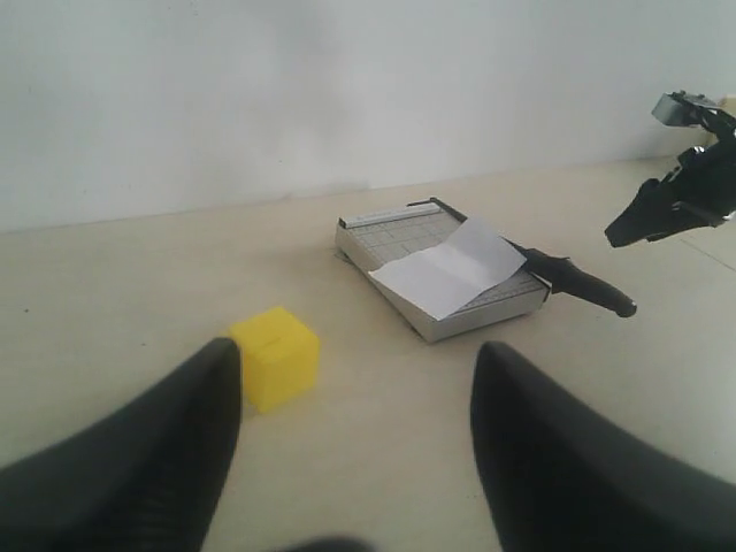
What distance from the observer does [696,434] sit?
22.05 inches

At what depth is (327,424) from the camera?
50.9 cm

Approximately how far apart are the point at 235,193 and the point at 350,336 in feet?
1.06

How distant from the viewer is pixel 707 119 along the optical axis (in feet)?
1.68

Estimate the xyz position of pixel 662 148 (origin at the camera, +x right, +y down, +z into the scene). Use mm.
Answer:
(686, -232, 1267)

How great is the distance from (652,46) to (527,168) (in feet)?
1.07

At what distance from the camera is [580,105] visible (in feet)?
3.50

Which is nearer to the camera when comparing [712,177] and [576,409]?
[576,409]

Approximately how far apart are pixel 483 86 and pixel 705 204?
48.9 centimetres

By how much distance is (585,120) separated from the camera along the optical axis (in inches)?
43.16

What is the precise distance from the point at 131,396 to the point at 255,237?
11.96 inches

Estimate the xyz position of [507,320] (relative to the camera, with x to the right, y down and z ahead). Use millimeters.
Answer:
(181, 84, 679)

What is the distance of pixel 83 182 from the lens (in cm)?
70.8

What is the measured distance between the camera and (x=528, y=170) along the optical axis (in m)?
1.10

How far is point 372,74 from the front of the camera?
2.675 ft

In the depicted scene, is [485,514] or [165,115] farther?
[165,115]

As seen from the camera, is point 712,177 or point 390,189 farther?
point 390,189

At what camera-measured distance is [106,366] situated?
0.54 meters

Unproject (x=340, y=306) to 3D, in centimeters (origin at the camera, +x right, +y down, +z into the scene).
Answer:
(-2.3, 6.6, 65.9)

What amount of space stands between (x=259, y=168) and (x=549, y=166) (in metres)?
0.62

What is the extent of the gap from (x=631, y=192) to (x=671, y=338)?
46.1cm

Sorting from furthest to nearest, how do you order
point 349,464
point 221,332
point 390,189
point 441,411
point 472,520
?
point 390,189
point 221,332
point 441,411
point 349,464
point 472,520

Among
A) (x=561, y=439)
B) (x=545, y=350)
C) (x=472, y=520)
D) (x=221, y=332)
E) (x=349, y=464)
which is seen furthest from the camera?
(x=545, y=350)
